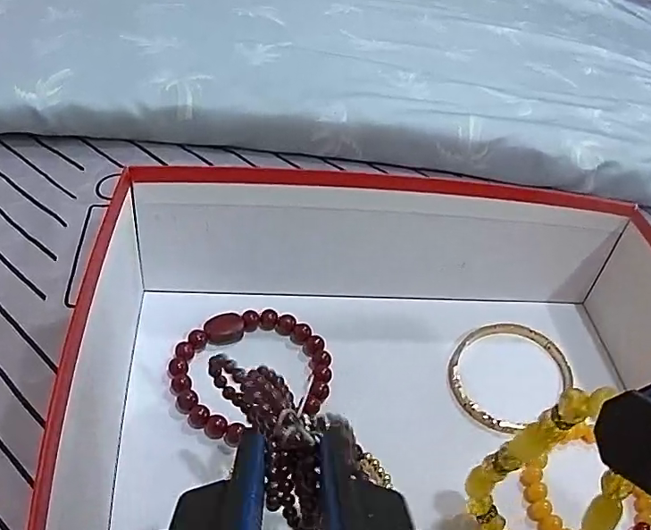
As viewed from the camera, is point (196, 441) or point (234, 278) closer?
point (196, 441)

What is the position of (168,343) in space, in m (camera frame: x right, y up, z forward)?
(-0.063, -0.032, 0.215)

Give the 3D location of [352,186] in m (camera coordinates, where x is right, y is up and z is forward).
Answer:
(0.010, 0.030, 0.212)

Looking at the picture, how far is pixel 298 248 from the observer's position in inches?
8.92

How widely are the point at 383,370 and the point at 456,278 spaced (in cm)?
5.9

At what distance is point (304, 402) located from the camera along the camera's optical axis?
0.199 m

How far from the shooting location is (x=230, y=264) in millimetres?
228

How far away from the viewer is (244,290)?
0.238 meters

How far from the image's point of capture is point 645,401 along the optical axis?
103mm

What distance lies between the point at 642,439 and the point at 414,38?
42.1cm

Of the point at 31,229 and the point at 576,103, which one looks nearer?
the point at 31,229

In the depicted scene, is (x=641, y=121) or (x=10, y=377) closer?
(x=10, y=377)

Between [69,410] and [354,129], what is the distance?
240 millimetres

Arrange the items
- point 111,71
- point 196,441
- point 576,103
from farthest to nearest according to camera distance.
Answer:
point 576,103
point 111,71
point 196,441

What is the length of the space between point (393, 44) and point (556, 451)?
1.131 ft

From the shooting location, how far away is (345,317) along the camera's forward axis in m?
0.239

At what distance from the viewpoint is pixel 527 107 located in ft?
1.227

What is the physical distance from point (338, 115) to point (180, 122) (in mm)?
92

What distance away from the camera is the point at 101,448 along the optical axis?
0.501ft

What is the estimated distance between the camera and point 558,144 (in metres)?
0.337

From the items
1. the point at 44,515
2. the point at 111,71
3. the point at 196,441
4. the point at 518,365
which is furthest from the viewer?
the point at 111,71

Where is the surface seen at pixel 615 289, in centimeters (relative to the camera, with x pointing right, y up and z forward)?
(14.4, -1.0, 24.5)

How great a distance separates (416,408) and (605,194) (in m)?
0.240
